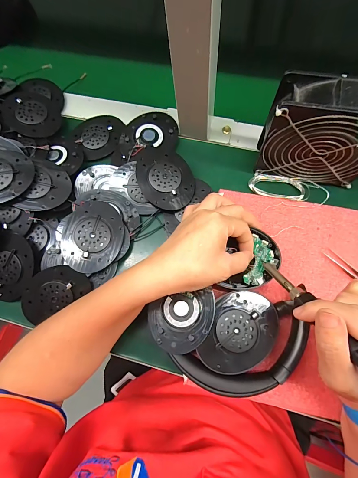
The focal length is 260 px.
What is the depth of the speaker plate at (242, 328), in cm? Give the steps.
Edge pixels: (237, 291), (237, 374)
Actual size: about 8.4 cm
Size in pixels = 374 - 291 = 83 px
Distance = focal length * actual size / size in pixels = 260 * 8.4 / 83 = 26.3 cm
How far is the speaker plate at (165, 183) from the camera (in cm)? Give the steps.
Edge pixels: (165, 152), (166, 211)
Actual size: about 7.6 cm
Size in pixels = sqrt((166 - 165)^2 + (211 - 152)^2) = 59 px
Distance = focal length * actual size / size in pixels = 260 * 7.6 / 59 = 33.5 cm
